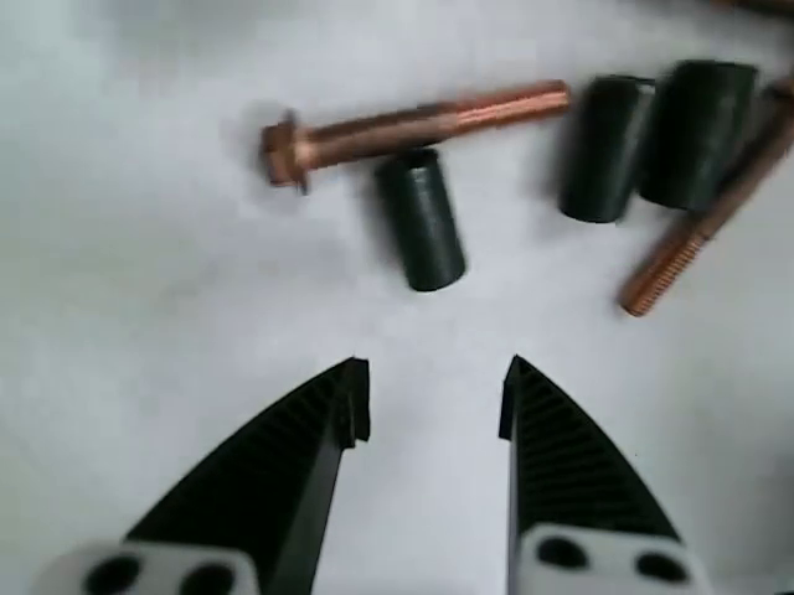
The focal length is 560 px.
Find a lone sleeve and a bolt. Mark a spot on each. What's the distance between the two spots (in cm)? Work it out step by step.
Lone sleeve: at (422, 221), depth ≈ 14.3 cm
Bolt: at (410, 125), depth ≈ 13.4 cm
Offset across the image ≈ 2.2 cm
Depth offset = 14.3 - 13.4 = 0.9 cm
Distance = sqrt(offset across the image^2 + depth offset^2) = sqrt(2.2^2 + 0.9^2) = 2.4 cm
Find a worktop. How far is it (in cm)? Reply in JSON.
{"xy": [148, 285], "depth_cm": 16.7}
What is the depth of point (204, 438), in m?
0.195
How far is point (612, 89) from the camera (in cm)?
13.0
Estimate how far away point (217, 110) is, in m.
0.145
